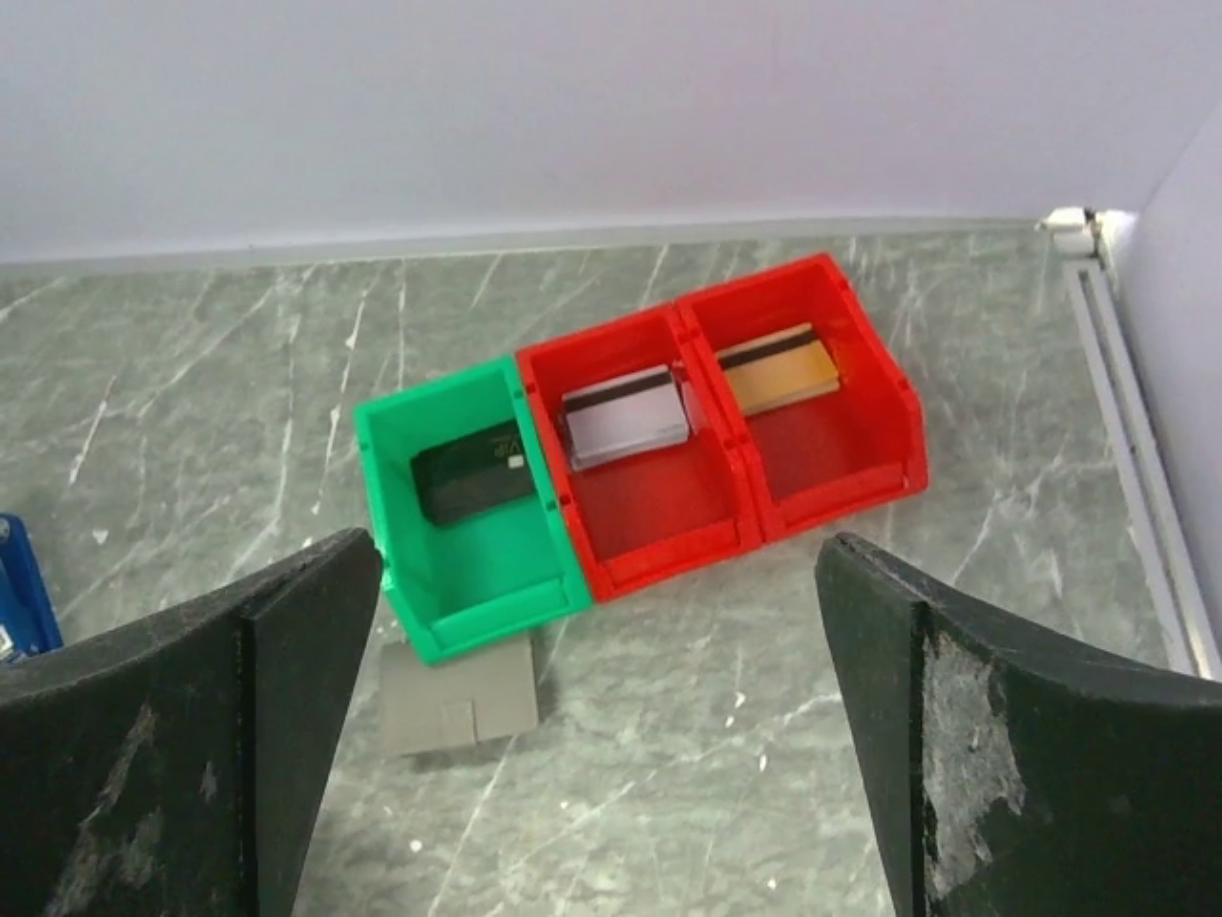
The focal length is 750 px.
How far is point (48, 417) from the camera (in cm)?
65.7
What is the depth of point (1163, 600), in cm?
49.1
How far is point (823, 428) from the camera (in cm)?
57.1
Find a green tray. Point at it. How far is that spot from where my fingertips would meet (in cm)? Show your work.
Where the fingertips would meet: pixel (609, 538), depth ≈ 14.9 cm
Green tray: pixel (485, 577), depth ≈ 54.2 cm
Forward = object depth − fingertip depth = 54.2 − 14.9 = 39.3 cm
Right of the fingertips ≈ -9.8 cm
Down from the fingertips ≈ 7.3 cm
Straight-line distance = √(forward² + right² + down²) = √(39.3² + (-9.8)² + 7.3²) = 41.2 cm
